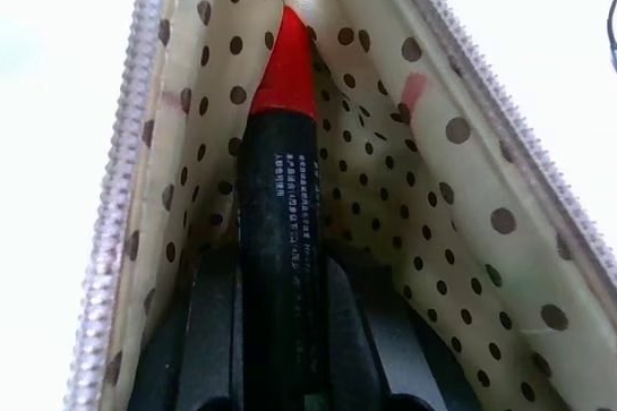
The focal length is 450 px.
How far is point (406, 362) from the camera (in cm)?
6.1
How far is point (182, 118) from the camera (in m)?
0.073
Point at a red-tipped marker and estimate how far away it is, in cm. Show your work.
Position in the image: (281, 229)
Edge pixels: (241, 249), (322, 249)
Size in the image = 322 - 241 = 81 px
True size: about 1.5 cm
Depth = focal length * true size / size in the image = 450 * 1.5 / 81 = 8.3 cm
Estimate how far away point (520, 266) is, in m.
0.065
